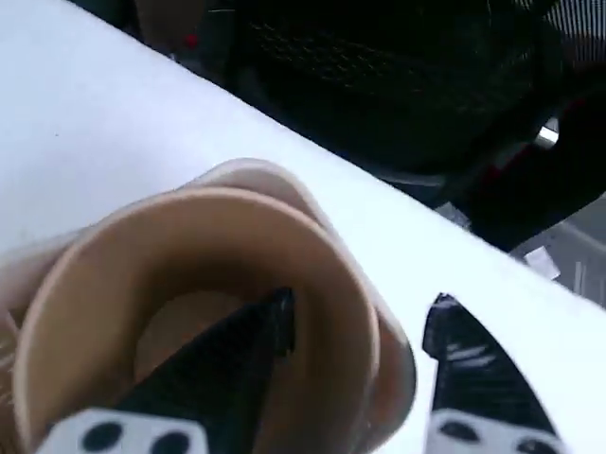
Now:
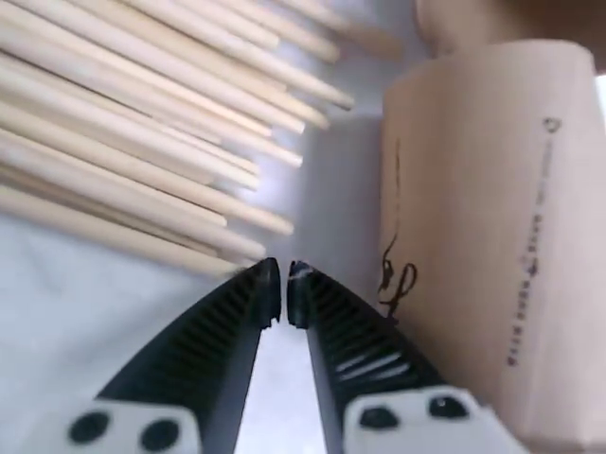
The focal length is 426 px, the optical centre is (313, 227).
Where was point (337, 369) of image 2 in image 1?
on the gripper
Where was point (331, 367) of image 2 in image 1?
on the gripper
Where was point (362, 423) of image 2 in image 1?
on the gripper
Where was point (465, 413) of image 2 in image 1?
on the gripper
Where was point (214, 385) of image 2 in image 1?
on the gripper
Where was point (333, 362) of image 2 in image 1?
on the gripper
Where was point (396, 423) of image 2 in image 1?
on the gripper
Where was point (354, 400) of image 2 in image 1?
on the gripper
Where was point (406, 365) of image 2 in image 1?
on the gripper
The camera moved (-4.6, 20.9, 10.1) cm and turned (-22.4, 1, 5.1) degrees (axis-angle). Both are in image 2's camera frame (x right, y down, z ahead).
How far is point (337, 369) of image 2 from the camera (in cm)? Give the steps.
In image 1: it moves with the camera, so can't triangulate
Depth by eye ≈ 8.8 cm
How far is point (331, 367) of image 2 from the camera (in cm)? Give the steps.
In image 1: it moves with the camera, so can't triangulate
Depth by eye ≈ 8.8 cm
